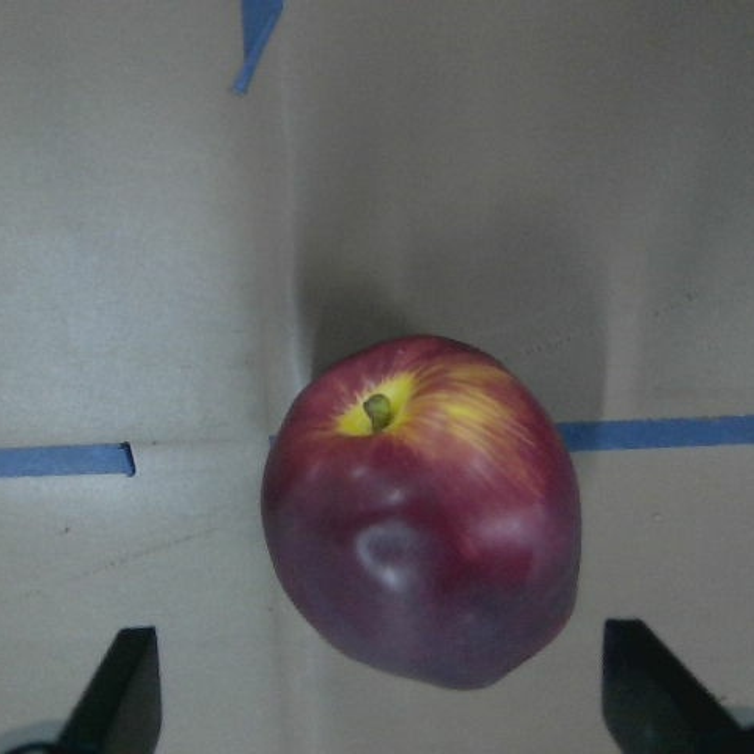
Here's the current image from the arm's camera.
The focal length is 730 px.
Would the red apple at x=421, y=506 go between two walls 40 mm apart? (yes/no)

no

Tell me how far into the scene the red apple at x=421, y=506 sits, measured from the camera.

around 5.9 in

